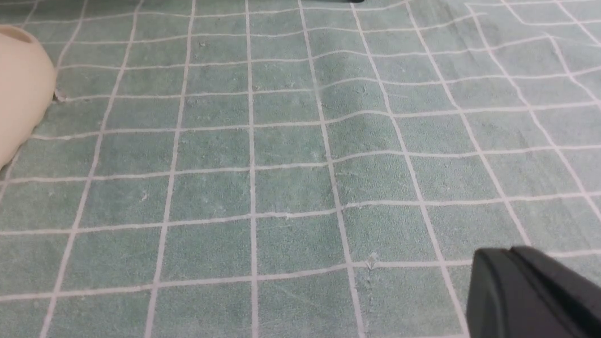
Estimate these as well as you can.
Which one is farther, camera-wise: the spot at pixel (292, 6) or the spot at pixel (567, 322)?
=> the spot at pixel (292, 6)
Who is nearer to the camera, the spot at pixel (568, 337) or the spot at pixel (489, 206)?
=> the spot at pixel (568, 337)
How far is it from the spot at pixel (292, 6) over to the spot at pixel (209, 316)?
=> 0.316 metres
Estimate depth: the spot at pixel (209, 316).
=> 0.245 metres
The spot at pixel (8, 122) is how far from the camera?
=> 0.310 metres
Judge whether the spot at pixel (136, 315) lies more than 0.4 metres away from the camera.
=> nope
What distance separates the spot at pixel (567, 322) from the spot at pixel (8, 122)?
=> 0.320 metres
